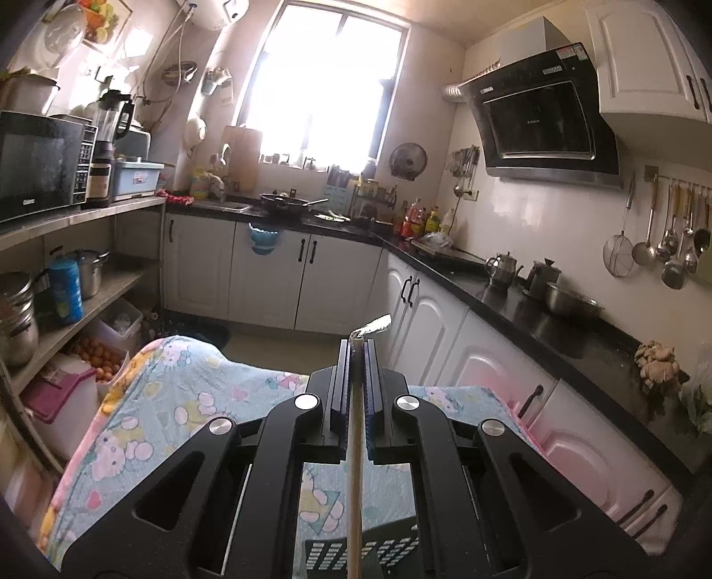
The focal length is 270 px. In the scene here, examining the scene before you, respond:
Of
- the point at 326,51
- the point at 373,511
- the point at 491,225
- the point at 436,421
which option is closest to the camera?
the point at 436,421

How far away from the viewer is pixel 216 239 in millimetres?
1336

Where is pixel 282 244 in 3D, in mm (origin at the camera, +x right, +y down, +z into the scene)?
(-391, -214, 1429)

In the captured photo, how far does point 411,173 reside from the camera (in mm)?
1979

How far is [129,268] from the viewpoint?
105.8 cm

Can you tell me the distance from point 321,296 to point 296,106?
4.826 feet

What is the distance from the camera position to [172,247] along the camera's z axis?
1.279m

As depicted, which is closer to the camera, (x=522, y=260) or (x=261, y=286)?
(x=522, y=260)

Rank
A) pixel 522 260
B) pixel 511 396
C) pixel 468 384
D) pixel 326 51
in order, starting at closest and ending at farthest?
pixel 511 396
pixel 468 384
pixel 522 260
pixel 326 51

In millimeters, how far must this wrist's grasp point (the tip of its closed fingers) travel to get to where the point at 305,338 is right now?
1604

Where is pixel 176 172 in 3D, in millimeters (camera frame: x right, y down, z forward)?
(-1129, -706, 1360)

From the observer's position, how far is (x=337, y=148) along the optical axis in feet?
6.349

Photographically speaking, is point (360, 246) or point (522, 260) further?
point (360, 246)

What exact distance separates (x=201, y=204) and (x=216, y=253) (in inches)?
12.24

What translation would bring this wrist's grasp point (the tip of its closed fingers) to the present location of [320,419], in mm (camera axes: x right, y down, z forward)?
(-10, 4, -58)

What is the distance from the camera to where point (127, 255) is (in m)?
1.190

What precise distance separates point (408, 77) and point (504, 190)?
4.189 feet

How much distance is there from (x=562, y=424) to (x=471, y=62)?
2.604 metres

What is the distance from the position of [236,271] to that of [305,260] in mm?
397

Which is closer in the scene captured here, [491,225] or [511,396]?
[511,396]

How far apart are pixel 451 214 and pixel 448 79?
131.4 centimetres

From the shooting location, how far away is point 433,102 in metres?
1.843

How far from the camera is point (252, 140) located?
5.422 feet

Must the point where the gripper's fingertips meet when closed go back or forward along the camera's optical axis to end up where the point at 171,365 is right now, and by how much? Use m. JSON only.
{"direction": "forward", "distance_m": 0.274}

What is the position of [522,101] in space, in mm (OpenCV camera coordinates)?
(786, -856, 896)

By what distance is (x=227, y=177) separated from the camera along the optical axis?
5.336 feet

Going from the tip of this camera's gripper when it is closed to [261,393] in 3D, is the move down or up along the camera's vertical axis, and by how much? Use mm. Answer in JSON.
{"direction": "down", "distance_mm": 159}
